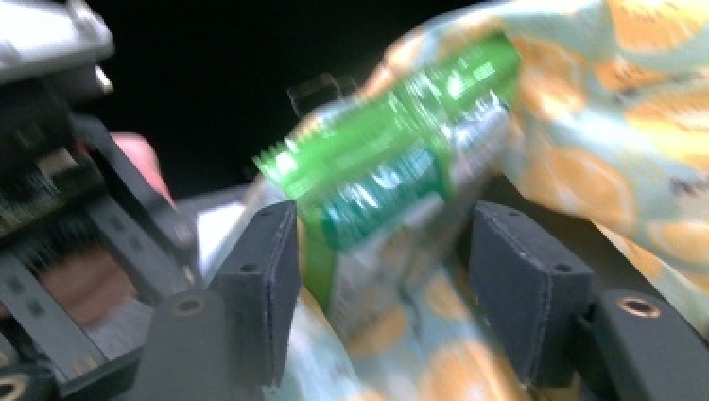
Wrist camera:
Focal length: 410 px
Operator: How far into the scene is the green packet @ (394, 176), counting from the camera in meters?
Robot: 0.139 meters
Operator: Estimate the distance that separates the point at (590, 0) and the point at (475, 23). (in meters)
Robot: 0.044 meters
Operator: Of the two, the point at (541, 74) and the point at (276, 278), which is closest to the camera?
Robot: the point at (276, 278)
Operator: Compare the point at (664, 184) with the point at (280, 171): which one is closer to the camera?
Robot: the point at (280, 171)
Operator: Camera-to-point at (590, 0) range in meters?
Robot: 0.161 meters
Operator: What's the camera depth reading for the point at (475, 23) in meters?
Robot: 0.170 meters
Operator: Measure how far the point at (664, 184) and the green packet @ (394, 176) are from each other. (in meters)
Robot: 0.105 meters
